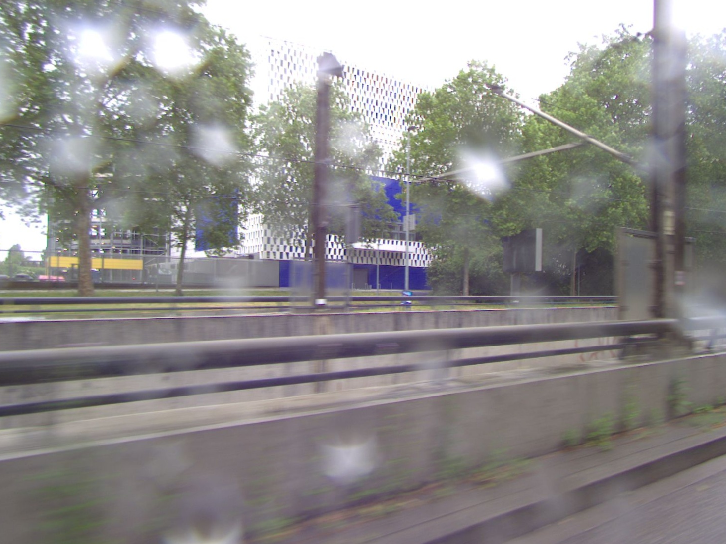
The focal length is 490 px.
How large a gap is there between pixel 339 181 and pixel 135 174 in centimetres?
1658

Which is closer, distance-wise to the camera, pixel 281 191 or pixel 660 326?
pixel 660 326

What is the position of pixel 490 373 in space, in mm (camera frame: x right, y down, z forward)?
(3892, 3009, 15038)

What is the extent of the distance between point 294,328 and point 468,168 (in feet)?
18.3

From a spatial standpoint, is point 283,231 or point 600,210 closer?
point 600,210

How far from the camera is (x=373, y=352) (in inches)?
495

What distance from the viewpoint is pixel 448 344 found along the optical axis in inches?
554

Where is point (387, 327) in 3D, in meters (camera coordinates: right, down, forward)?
(0.62, 1.41, 12.85)

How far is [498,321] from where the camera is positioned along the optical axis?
1535 centimetres

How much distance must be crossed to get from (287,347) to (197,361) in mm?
2072

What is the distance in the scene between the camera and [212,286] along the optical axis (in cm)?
4913

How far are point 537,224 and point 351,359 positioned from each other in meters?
25.5

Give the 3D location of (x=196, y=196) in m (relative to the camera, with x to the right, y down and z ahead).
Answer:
(-11.68, -5.09, 33.89)

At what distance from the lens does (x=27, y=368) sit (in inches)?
328

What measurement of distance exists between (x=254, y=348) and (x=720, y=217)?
7036cm

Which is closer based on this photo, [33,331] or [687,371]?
[687,371]

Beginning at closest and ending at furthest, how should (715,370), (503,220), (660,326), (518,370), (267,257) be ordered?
(660,326) → (715,370) → (518,370) → (503,220) → (267,257)

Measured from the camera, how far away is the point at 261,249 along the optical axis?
5256 cm

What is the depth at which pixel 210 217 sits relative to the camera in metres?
41.2

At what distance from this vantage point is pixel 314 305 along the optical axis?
1166 cm

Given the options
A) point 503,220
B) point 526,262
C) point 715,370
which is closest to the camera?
point 715,370

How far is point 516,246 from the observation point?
116 feet

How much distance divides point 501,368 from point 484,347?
3.44 feet
